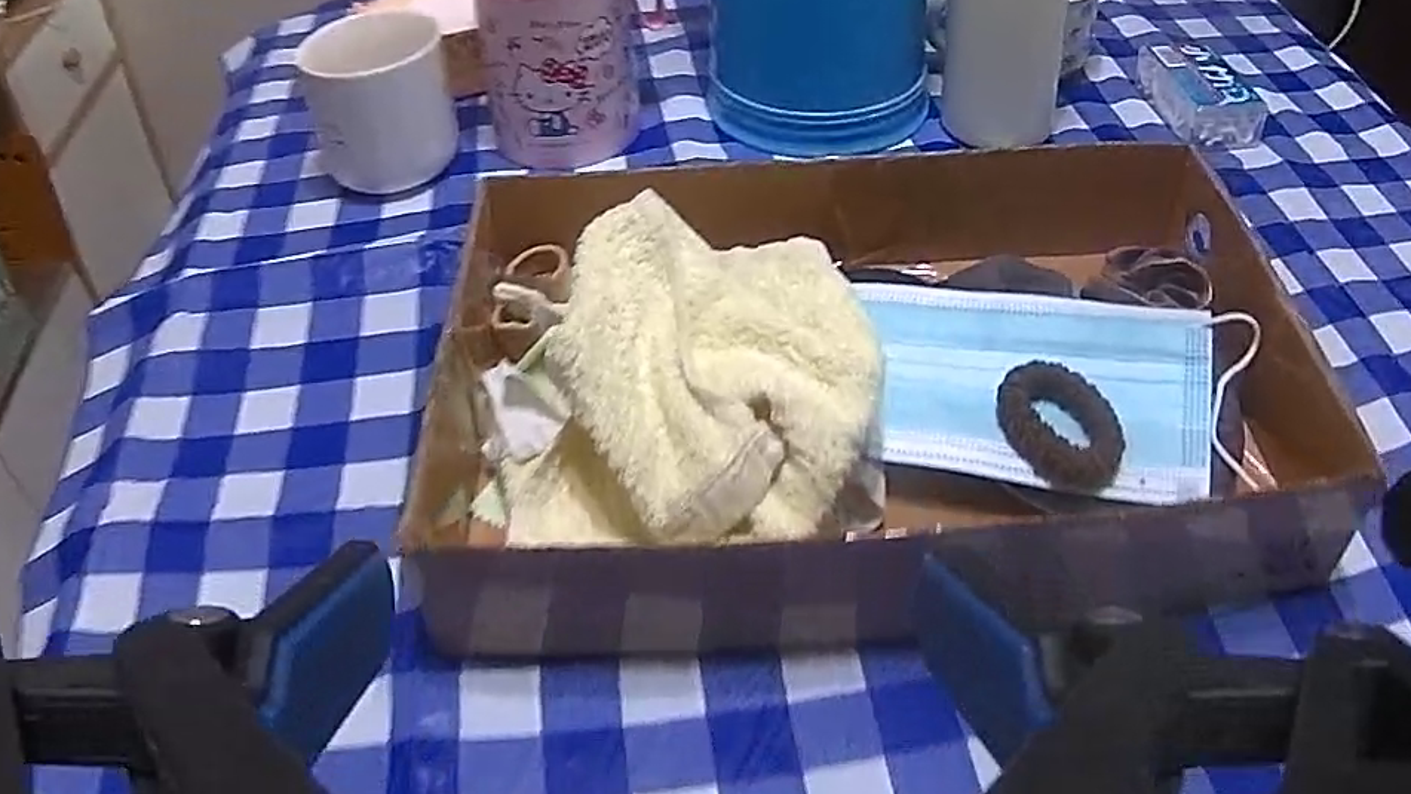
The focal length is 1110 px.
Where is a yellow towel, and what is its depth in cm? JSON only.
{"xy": [724, 379], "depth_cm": 37.9}
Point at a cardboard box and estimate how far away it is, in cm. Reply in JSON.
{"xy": [1054, 205], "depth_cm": 50.0}
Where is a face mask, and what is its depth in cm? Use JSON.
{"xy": [954, 346], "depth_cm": 43.8}
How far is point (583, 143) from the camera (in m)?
0.61
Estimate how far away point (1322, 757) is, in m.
0.07
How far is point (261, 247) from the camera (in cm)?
58.5
